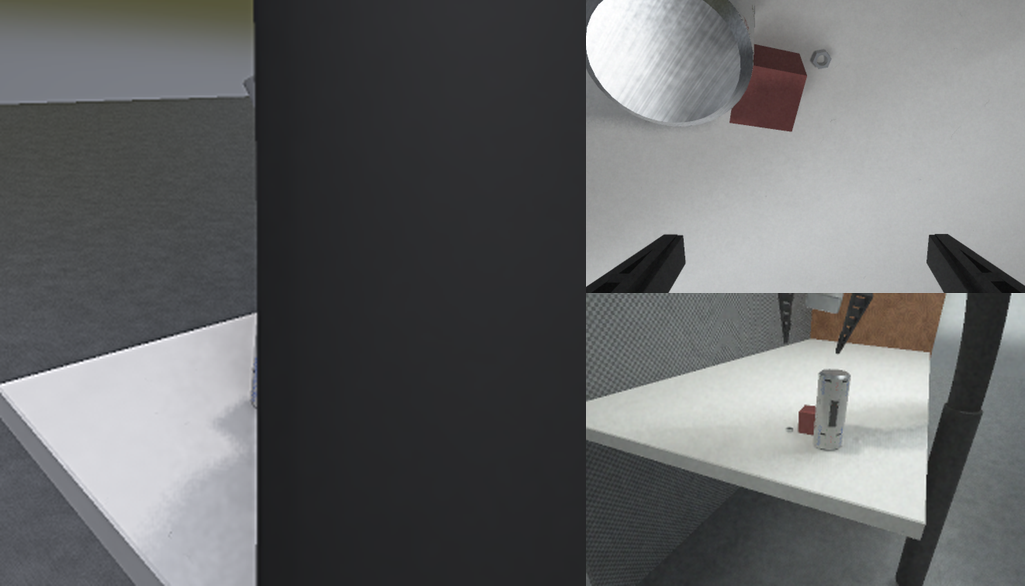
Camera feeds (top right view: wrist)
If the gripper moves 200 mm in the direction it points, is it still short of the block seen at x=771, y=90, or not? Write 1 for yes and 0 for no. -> 0
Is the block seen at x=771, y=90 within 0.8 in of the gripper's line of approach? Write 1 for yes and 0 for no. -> 0
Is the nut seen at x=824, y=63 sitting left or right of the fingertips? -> right
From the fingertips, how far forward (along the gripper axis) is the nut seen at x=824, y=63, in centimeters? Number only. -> 15.0
